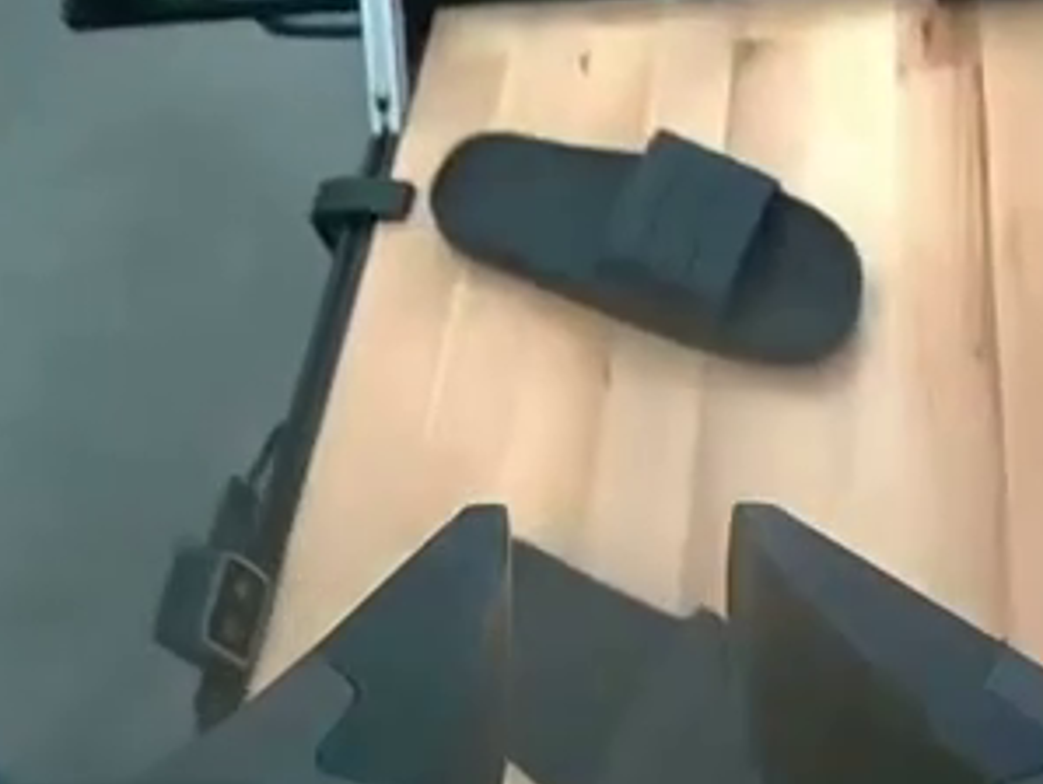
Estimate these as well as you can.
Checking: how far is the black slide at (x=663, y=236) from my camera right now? 556mm
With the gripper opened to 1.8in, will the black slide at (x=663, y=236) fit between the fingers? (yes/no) No
